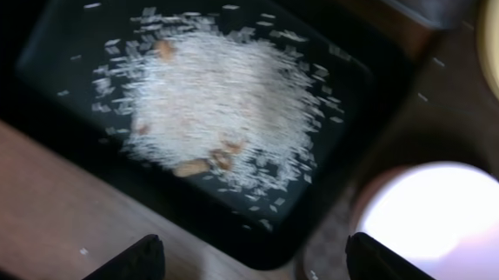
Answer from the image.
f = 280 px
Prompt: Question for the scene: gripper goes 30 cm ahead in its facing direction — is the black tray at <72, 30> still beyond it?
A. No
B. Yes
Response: A.

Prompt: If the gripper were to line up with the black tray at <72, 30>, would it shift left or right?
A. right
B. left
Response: B.

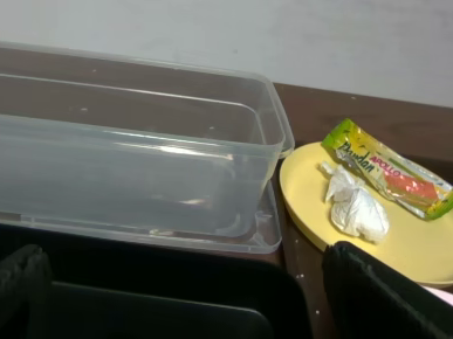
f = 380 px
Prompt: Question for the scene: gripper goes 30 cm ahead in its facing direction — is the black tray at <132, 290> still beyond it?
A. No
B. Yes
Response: A.

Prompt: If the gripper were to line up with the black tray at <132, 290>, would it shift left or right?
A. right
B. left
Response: B.

